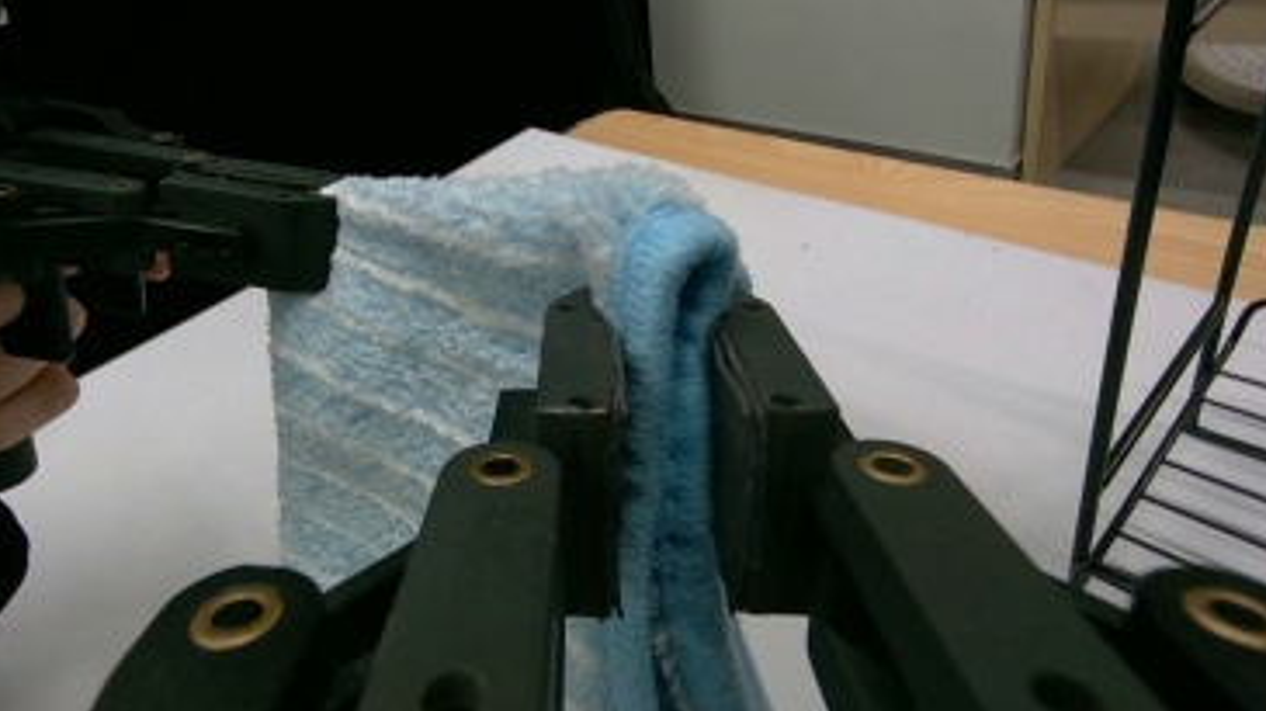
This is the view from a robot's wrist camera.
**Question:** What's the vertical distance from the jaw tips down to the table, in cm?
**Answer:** 18.1

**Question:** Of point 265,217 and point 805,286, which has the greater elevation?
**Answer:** point 265,217

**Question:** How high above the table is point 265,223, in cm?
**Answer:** 18.7

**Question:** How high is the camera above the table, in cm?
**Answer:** 25.0

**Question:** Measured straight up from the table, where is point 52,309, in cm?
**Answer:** 17.7

